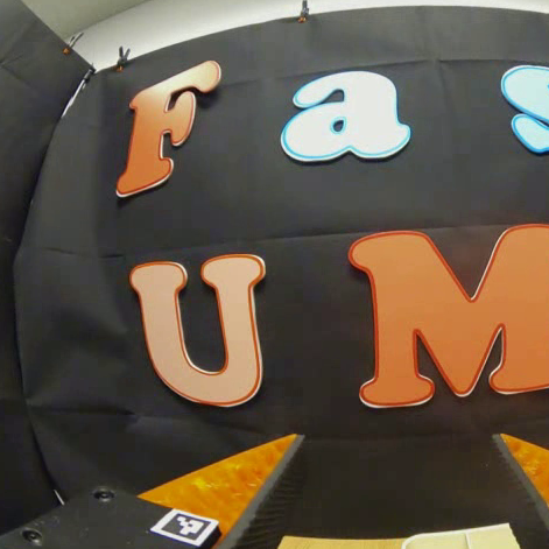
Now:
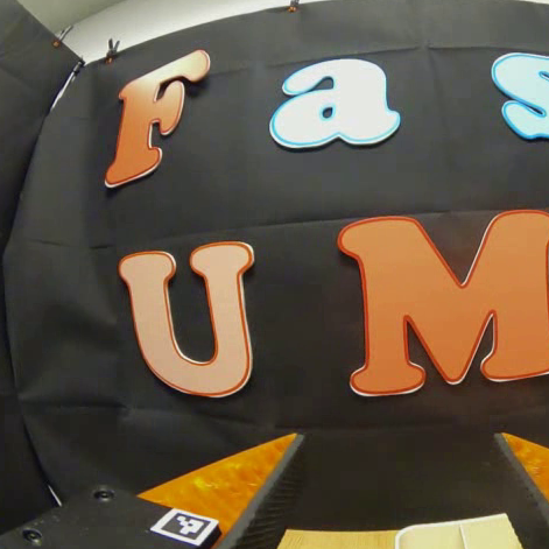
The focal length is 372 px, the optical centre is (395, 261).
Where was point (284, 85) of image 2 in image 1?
[295, 97]
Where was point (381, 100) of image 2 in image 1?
[391, 114]
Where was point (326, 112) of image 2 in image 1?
[337, 125]
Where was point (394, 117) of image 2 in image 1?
[404, 130]
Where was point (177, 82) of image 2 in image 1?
[188, 92]
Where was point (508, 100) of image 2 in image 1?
[518, 114]
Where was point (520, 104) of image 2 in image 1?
[529, 117]
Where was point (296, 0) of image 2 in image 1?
[306, 10]
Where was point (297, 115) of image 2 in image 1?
[308, 128]
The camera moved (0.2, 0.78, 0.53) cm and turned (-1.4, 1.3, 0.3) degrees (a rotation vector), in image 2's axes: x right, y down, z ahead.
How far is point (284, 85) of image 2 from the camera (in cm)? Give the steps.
Same point in image 1: (295, 97)
Lens distortion: too large to triangulate
Depth ≈ 51.8 cm
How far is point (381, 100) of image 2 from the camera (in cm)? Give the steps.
Same point in image 1: (391, 114)
Lens distortion: too large to triangulate
Depth ≈ 51.0 cm
